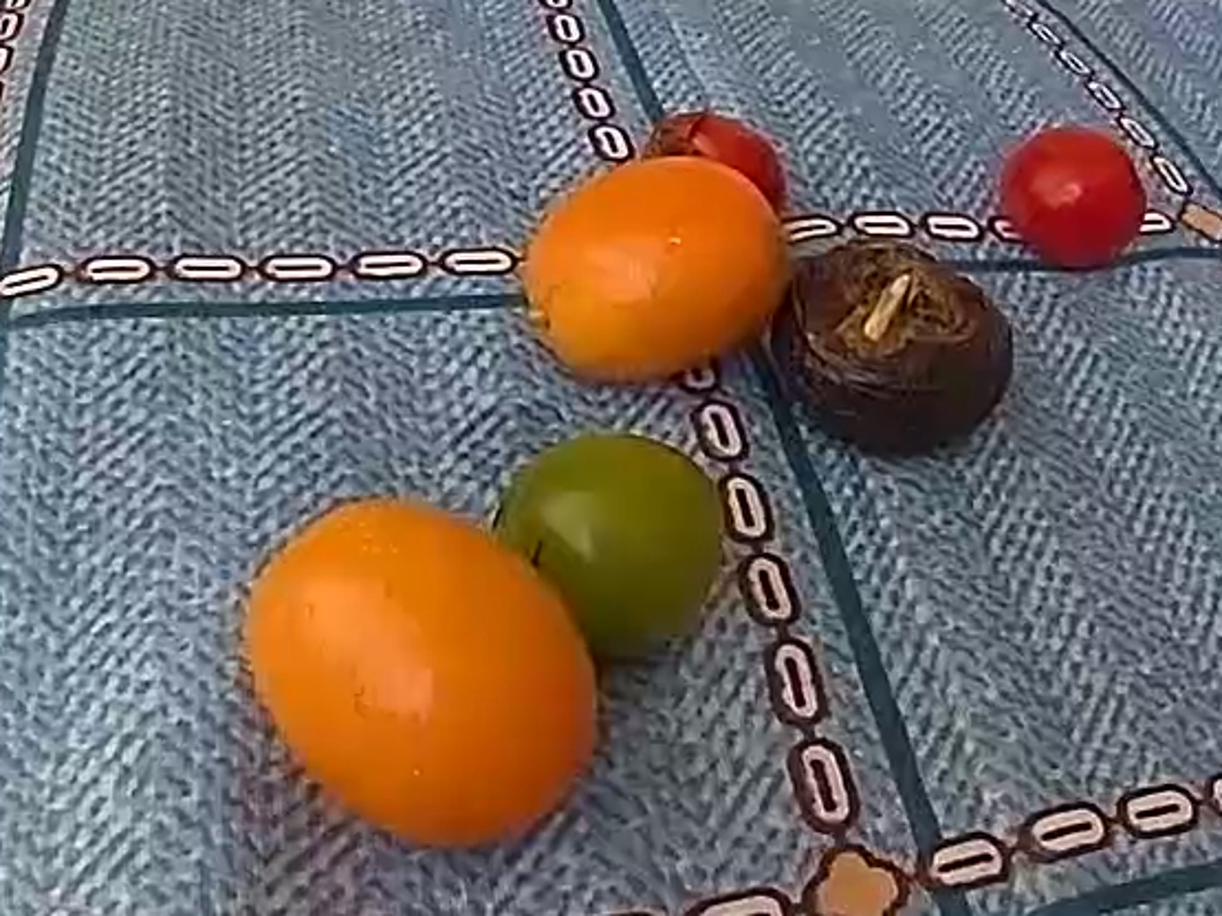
1. For a two-finger grasp, how wide is the orange at (428, 679)?
a) 0.04 m
b) 0.08 m
a
2. I'm trying to tell which is farther from the camera, the orange at (428, 679) or the green fruit at (613, 520).
a) the green fruit
b) the orange
a
